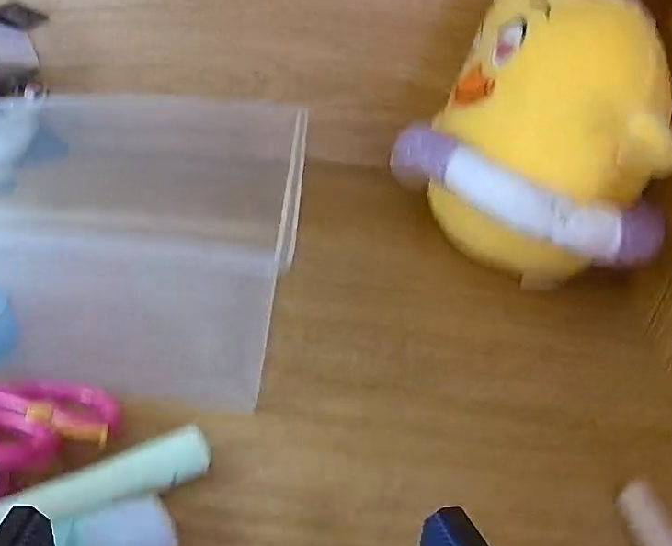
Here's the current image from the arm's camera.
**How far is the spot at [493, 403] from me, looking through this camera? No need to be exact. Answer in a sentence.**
Looking through the camera, the spot at [493, 403] is about 24 cm away.

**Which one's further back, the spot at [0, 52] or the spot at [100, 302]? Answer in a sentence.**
Between the spot at [0, 52] and the spot at [100, 302], the greater distance from the camera belongs to the spot at [0, 52].

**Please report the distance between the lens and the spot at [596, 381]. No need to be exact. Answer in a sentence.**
Measured from the camera, the spot at [596, 381] is 27 cm away.

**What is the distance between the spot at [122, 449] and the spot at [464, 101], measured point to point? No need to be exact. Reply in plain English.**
Straight-line distance, the spot at [122, 449] to the spot at [464, 101]: 24 cm.

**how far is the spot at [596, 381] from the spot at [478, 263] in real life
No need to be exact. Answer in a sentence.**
The actual distance between the spot at [478, 263] and the spot at [596, 381] is close to 11 cm.

